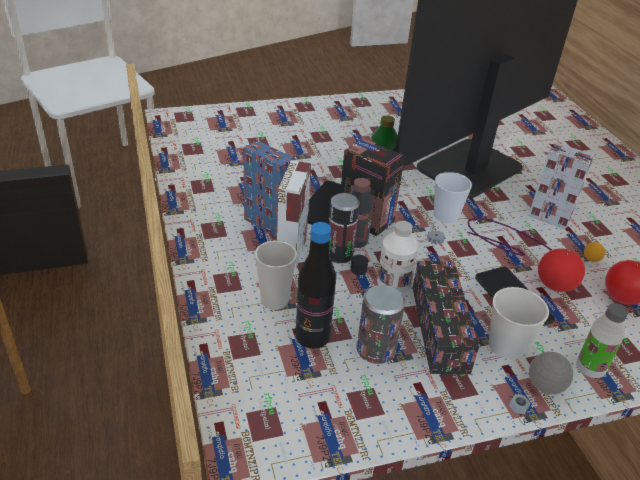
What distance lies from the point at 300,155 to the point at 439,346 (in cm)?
69.3

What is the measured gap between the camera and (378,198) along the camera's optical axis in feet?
4.26

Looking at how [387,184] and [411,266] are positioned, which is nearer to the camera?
[411,266]

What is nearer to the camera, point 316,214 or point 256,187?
point 256,187

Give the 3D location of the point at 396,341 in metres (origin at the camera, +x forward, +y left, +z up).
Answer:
(1.071, -0.123, -0.163)

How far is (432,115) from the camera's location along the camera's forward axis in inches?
52.87

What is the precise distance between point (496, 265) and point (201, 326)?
582 millimetres

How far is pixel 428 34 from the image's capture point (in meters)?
1.20

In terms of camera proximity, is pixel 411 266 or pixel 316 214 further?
pixel 316 214

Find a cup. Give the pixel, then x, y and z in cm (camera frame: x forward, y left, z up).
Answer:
(449,200), at (135.8, -26.4, 8.1)

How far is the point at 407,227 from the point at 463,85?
15.18 inches

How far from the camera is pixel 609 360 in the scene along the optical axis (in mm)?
1069

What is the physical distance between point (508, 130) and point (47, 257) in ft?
5.77

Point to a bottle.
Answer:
(602, 342)

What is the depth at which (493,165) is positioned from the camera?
1.57 meters

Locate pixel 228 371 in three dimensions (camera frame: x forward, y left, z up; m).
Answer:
(1.059, 0.146, -0.209)

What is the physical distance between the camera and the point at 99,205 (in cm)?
290.3

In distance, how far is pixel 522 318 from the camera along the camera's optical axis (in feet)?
3.71

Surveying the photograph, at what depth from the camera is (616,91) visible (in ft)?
5.63
